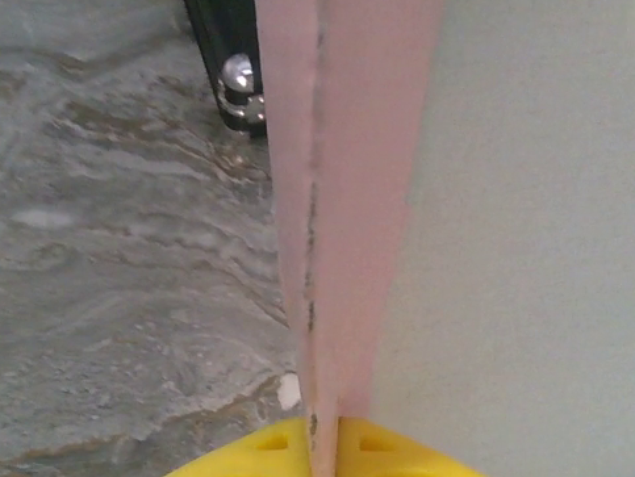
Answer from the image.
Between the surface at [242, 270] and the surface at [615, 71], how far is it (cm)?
24.6 centimeters
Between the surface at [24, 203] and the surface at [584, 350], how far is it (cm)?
30.8 centimeters
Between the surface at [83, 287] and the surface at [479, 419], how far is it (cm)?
23.6 centimeters
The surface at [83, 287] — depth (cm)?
28.5 centimeters
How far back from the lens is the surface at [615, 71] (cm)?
8.2 centimeters
